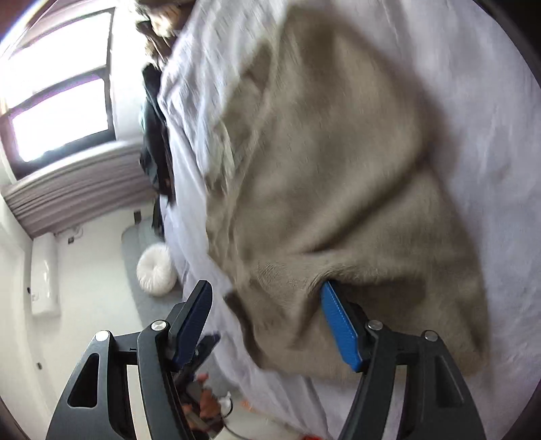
Tell me the distance from the viewpoint to the spot at pixel (102, 265).
Answer:
Depth: 1.41 m.
Which is closer: the spot at pixel (135, 302), the spot at pixel (93, 207)?
Answer:
The spot at pixel (135, 302).
In the actual world, the spot at pixel (102, 265) is how far from the spot at pixel (95, 223)?
Answer:
Straight line: 0.52 m.
